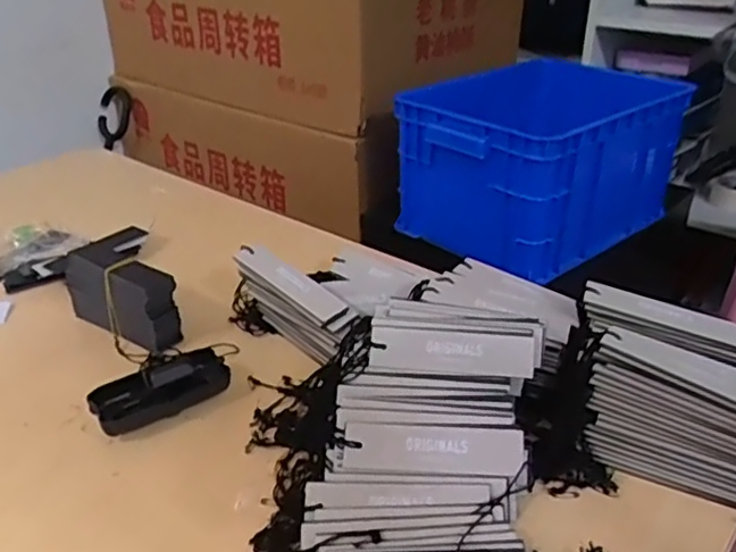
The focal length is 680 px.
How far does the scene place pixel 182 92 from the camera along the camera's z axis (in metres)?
1.468

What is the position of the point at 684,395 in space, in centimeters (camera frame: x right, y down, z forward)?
(21.9, 8.3, 46.9)

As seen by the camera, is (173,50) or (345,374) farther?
(173,50)

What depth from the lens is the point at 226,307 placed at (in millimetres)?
700

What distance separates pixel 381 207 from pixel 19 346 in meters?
0.598

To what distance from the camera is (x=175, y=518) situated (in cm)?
47.3

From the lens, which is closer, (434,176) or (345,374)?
(345,374)

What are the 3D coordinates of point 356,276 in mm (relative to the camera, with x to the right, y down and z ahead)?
(-13, 1, 710)

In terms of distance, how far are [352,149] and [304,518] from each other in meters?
0.810

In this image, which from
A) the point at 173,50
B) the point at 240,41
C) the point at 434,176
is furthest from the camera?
the point at 173,50

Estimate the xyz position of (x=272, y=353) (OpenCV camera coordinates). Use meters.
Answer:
(-0.091, 0.074, 0.643)

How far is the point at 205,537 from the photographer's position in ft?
1.509

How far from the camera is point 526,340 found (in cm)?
52.8

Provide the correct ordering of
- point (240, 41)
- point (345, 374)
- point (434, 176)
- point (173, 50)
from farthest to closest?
point (173, 50) > point (240, 41) > point (434, 176) > point (345, 374)

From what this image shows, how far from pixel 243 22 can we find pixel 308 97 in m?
0.214

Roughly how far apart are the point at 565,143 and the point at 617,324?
0.352m

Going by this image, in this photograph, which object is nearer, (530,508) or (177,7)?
(530,508)

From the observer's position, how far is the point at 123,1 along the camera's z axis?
151.5cm

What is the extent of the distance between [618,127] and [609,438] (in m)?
0.534

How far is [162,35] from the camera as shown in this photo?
146.2 centimetres

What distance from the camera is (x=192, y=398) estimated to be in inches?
22.05

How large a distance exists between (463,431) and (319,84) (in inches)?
33.82

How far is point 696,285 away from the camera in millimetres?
1318
